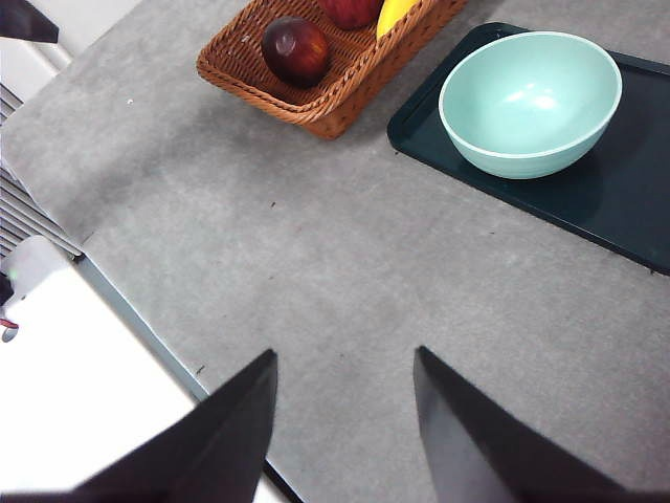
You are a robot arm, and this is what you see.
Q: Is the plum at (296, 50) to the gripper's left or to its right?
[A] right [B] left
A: B
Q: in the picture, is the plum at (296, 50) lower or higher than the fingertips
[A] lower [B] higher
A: B
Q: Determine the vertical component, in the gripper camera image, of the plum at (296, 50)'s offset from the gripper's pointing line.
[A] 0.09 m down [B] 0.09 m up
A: B
